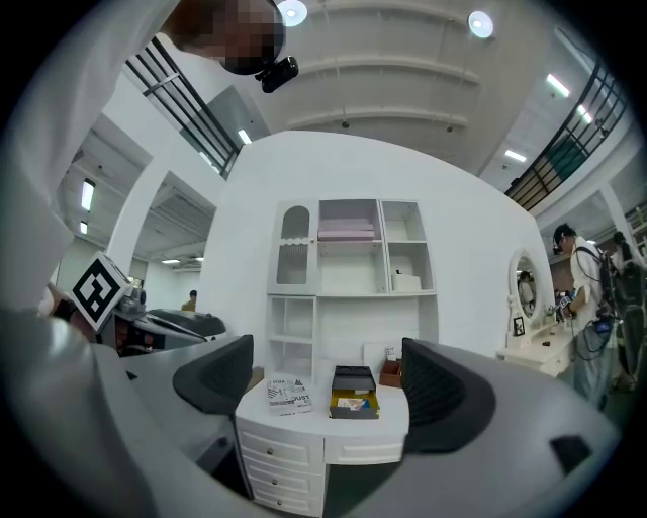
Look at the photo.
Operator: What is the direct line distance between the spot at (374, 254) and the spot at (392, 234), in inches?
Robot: ~10.6 inches.
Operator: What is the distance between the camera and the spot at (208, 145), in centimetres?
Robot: ~154.9 centimetres.
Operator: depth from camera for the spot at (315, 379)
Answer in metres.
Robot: ~0.734 metres.
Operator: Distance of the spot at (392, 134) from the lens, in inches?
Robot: ~129.6 inches.
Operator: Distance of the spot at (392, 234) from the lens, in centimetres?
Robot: ~116.0 centimetres.
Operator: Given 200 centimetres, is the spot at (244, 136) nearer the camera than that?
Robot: No.
